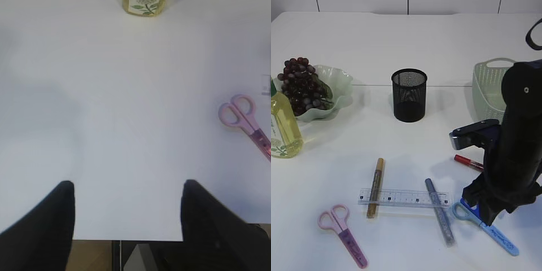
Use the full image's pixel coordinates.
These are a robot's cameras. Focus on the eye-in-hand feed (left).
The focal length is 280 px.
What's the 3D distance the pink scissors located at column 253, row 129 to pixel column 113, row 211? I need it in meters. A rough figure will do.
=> 0.23 meters
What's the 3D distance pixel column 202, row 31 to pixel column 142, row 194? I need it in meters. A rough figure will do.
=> 0.25 meters
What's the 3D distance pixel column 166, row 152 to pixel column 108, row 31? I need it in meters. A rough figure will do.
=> 0.19 meters
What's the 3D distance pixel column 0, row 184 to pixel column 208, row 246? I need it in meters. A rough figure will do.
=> 0.34 meters
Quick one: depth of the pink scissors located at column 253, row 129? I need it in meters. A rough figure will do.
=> 0.40 meters
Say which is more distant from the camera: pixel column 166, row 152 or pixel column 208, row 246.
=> pixel column 166, row 152
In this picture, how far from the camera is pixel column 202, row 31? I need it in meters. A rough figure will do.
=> 0.41 meters
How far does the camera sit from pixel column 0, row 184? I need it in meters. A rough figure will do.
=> 0.37 meters
